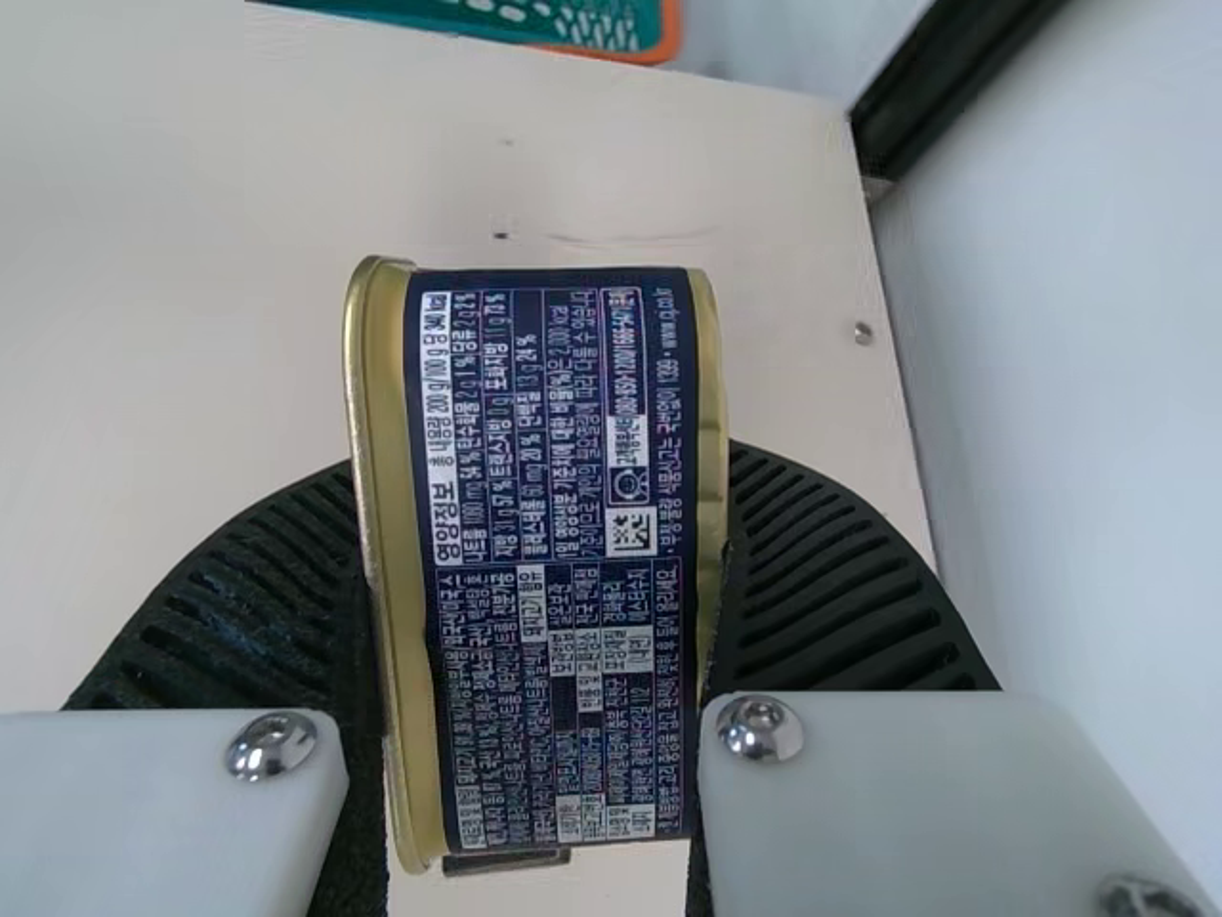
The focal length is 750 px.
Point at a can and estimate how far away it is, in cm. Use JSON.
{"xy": [556, 518], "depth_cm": 9.2}
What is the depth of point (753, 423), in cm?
39.4
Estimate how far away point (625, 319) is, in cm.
9.0
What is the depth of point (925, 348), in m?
0.460
